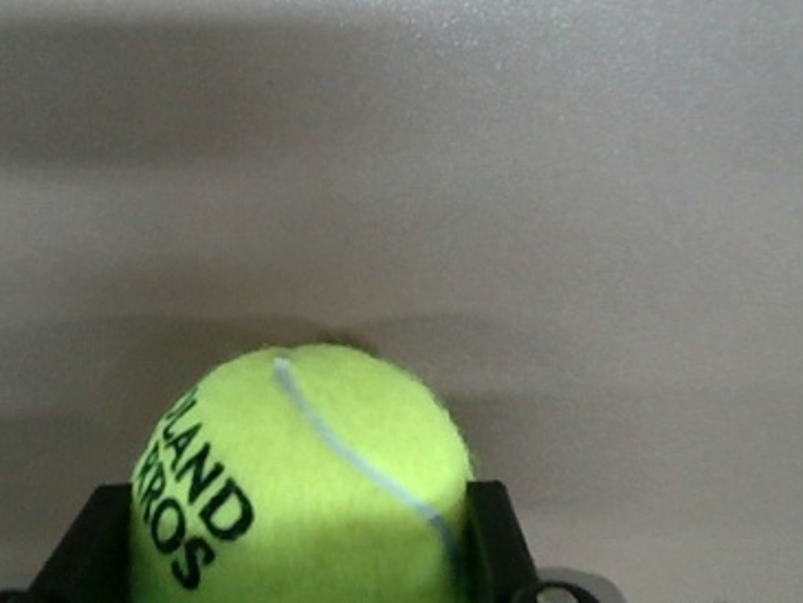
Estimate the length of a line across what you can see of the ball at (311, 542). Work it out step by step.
Real size ≈ 5.6 cm
Edges: (130, 542), (463, 542)
Size in pixels = 463 - 130 = 333 px
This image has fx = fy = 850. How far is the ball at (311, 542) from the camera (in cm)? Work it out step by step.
Depth = focal length · real size / size in pixels = 850 · 5.6 / 333 = 14.3 cm
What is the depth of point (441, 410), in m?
0.162
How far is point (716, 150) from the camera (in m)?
0.180
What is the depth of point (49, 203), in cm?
17.2
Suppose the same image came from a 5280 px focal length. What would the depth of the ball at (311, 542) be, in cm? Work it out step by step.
Depth = focal length · real size / size in pixels = 5280 · 5.6 / 333 = 88.8 cm
